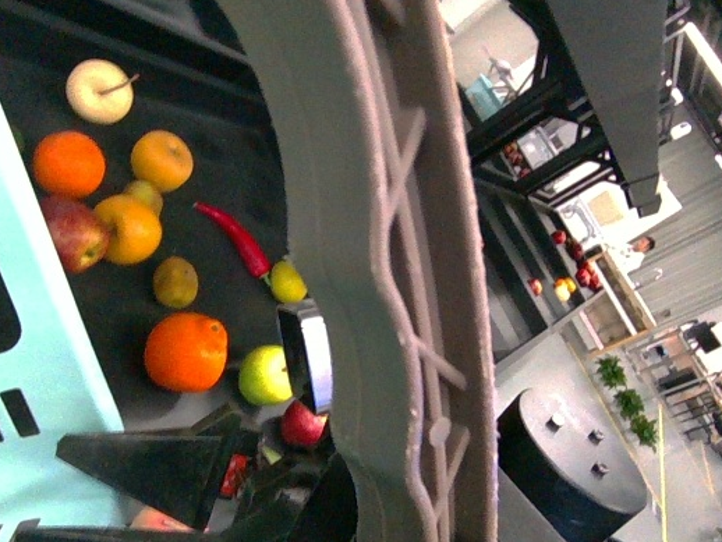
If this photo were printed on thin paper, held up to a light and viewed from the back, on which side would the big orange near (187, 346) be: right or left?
right
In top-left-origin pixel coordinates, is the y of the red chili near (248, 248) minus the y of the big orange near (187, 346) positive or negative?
negative
